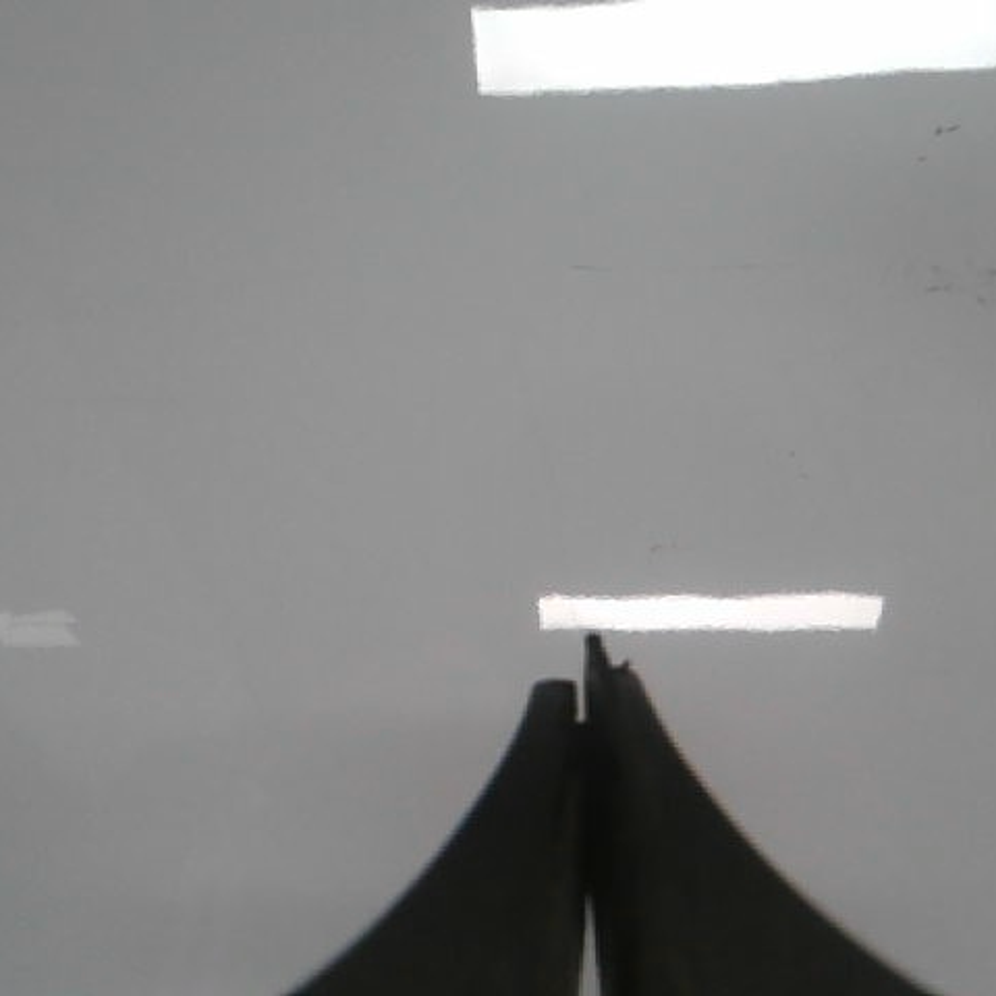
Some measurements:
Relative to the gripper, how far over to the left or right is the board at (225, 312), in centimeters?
Left by 12.6 centimeters
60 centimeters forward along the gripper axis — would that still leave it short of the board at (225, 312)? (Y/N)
N
